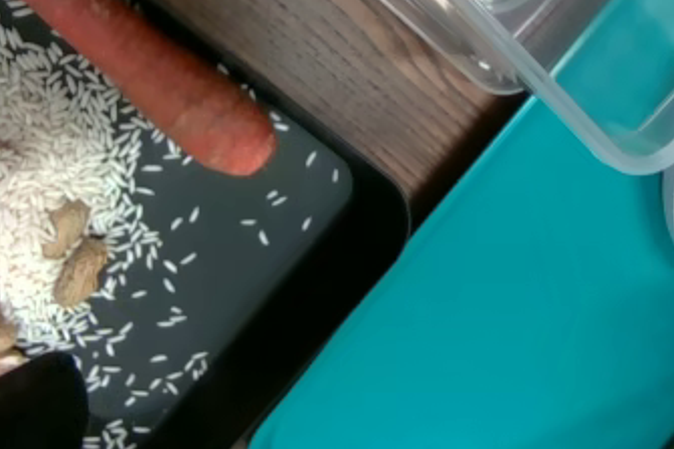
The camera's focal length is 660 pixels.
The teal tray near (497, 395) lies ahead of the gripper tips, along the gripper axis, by 181 mm.
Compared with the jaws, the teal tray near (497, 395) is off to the right.
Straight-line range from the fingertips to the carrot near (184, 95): 145 mm.
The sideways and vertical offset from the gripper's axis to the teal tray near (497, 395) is 52 mm right and 190 mm down.
